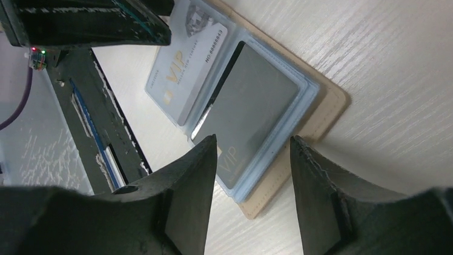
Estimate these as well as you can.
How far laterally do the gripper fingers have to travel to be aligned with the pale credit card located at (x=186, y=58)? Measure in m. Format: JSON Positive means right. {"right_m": -0.052}
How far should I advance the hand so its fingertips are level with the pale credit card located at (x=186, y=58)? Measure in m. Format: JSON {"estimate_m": 0.079}
